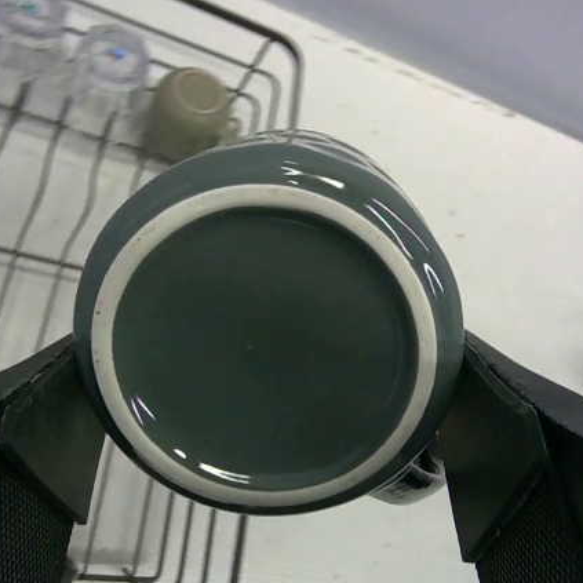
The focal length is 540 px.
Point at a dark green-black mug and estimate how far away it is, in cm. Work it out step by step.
Position in the image: (269, 324)
Edge pixels: (76, 344), (459, 303)
Apparent span = √((459 − 76)² + (344 − 303)²) = 385 px
True span ≈ 7.6 cm
Distance from the camera = focal length × true span / apparent span = 540 × 7.6 / 385 = 10.7 cm
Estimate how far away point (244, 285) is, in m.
0.101
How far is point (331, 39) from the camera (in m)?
0.597
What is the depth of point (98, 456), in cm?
11.4
